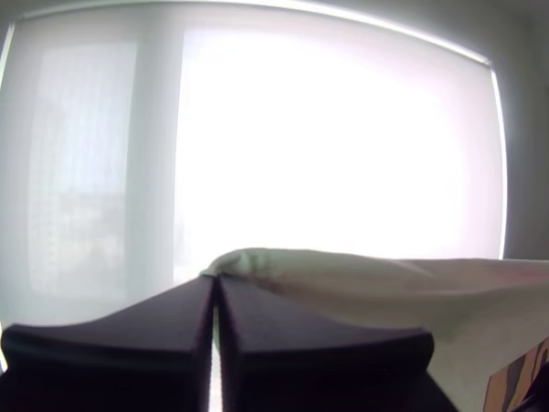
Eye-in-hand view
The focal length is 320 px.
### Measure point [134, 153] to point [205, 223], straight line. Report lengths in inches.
About 10.7 in.

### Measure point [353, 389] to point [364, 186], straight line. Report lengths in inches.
About 35.7 in.

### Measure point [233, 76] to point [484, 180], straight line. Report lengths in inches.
About 39.1 in.

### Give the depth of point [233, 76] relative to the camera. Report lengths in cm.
83.4 cm from the camera.

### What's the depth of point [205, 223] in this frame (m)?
0.818 m, roughly.

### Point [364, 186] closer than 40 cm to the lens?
no

